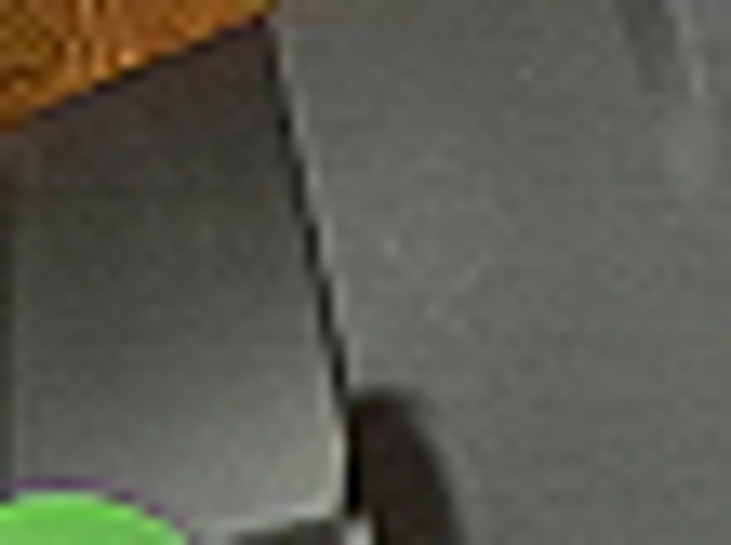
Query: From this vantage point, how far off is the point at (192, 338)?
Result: about 0.511 m
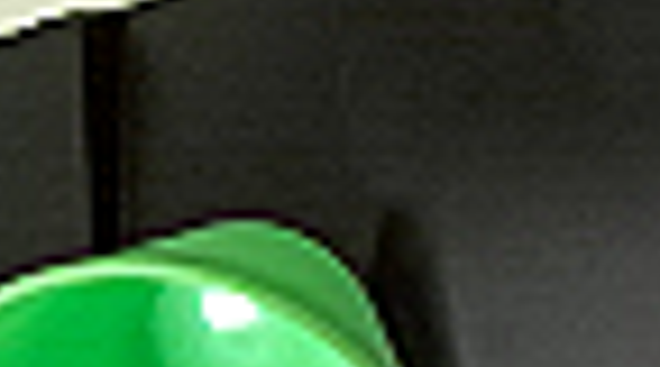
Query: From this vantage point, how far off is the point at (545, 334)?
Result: about 0.413 m
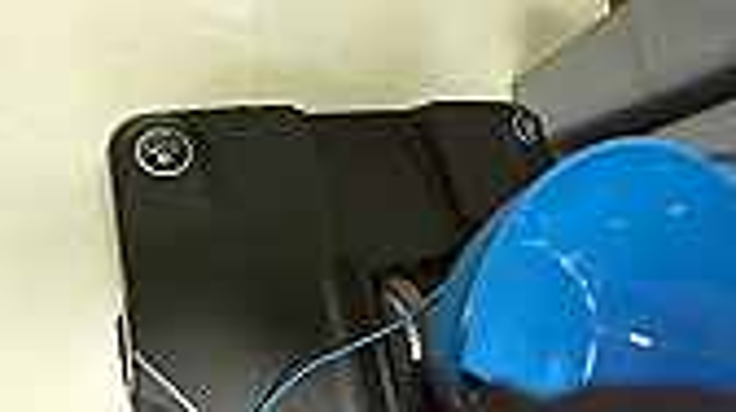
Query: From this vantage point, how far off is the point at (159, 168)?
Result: about 0.423 m
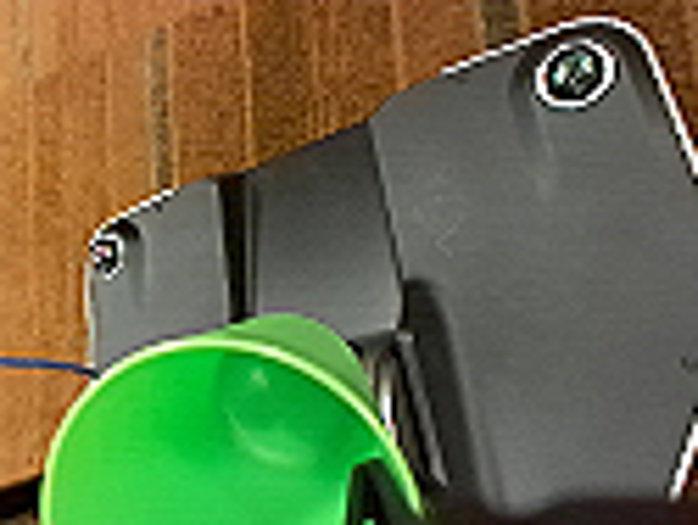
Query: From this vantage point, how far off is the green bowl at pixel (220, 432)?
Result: about 0.179 m
